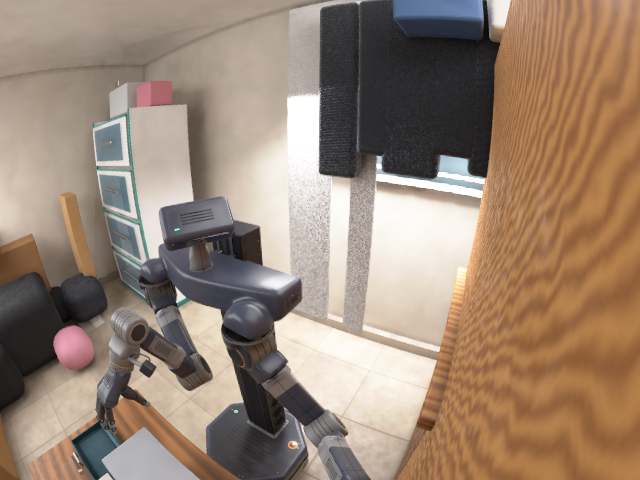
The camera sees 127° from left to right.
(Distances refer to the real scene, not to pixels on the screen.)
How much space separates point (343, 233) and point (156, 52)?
9.003 feet

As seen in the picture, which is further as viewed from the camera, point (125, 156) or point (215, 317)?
point (215, 317)

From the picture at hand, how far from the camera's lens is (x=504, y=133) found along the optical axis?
608mm

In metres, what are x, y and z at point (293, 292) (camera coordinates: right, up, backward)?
(-0.064, -0.126, -0.680)

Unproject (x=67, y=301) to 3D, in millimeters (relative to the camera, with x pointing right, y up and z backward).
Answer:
(-2365, -576, -1918)

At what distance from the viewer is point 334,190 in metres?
1.990

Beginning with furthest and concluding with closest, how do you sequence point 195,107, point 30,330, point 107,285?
point 107,285 → point 195,107 → point 30,330

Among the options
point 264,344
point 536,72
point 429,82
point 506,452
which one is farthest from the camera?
point 429,82

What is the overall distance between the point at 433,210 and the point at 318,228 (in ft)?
2.385

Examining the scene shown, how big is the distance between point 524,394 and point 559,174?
19.3cm

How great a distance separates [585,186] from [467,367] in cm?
47.5

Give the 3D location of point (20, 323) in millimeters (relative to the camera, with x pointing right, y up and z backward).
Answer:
(-2286, -637, -1265)

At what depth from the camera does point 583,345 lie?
0.103 meters

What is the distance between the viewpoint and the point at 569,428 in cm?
8.3

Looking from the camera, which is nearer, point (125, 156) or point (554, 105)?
point (554, 105)

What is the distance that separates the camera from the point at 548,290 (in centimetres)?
18.5

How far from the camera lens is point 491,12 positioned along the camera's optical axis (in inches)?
27.44

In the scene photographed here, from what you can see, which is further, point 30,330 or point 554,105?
point 30,330

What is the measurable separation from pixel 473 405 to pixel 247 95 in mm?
2381

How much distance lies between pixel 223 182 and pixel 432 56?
205.9 cm

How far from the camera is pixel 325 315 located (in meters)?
1.966

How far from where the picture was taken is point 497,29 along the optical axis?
0.723 meters

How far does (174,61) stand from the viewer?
92.64 inches
